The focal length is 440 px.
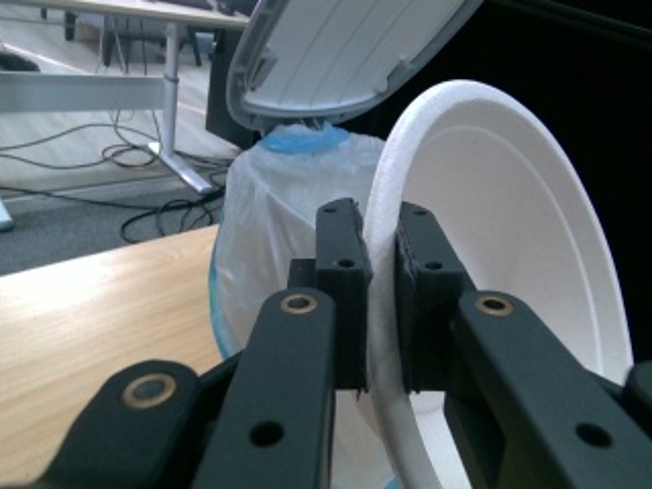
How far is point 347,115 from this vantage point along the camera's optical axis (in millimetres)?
381

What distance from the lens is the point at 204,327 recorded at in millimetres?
491

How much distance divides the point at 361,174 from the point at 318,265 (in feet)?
0.99

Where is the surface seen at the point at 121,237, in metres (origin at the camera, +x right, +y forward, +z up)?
(-0.730, 1.596, 0.025)

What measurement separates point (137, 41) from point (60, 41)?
0.71 meters

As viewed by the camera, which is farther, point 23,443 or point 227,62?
point 227,62

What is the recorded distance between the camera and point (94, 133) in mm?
2194

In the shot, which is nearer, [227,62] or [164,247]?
[164,247]

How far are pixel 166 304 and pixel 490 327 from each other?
0.48m

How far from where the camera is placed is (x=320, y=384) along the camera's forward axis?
5.8 centimetres

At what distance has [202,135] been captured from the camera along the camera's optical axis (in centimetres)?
246.0

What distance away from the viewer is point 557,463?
0.151 ft

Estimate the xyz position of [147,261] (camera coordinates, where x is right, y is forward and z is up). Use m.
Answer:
(-0.223, 0.560, -0.022)

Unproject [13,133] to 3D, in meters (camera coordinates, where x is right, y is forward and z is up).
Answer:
(-1.397, 2.002, 0.497)

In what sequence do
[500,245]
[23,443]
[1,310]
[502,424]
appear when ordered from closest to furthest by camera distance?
[502,424], [500,245], [23,443], [1,310]

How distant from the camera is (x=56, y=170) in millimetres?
1841

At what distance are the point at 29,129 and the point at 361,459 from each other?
2364 mm

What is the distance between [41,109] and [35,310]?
1563mm

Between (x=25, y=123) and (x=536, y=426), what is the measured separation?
2.59m

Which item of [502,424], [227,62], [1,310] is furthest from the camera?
[227,62]

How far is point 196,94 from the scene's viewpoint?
300.4 centimetres

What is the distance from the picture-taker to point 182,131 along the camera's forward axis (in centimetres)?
244.4

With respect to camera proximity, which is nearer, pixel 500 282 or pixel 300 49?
pixel 500 282
